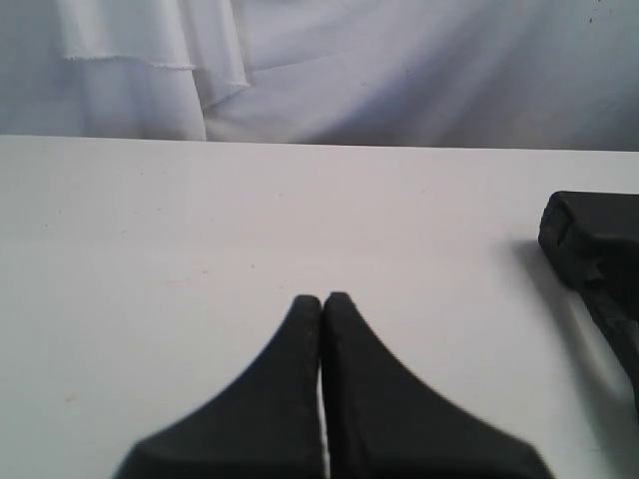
With respect to the fingers, the case near (x=597, y=240) is located on the right.
The case near (x=597, y=240) lies ahead of the gripper tips, along the gripper axis, by 25.5 cm.
